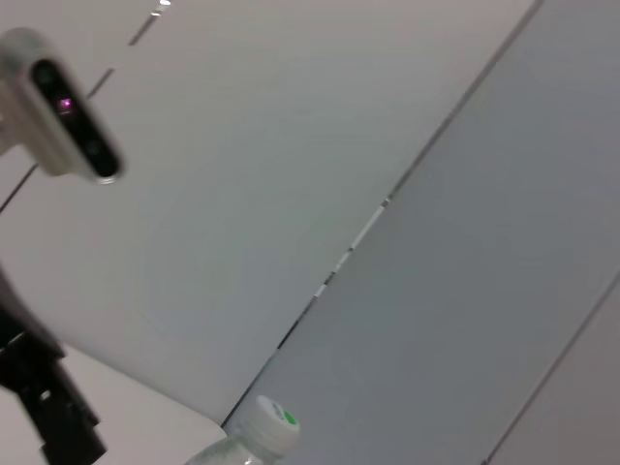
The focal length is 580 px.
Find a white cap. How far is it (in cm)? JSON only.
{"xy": [267, 423], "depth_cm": 32.0}
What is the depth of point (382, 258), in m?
0.787
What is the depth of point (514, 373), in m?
0.528
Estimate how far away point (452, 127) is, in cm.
84.9
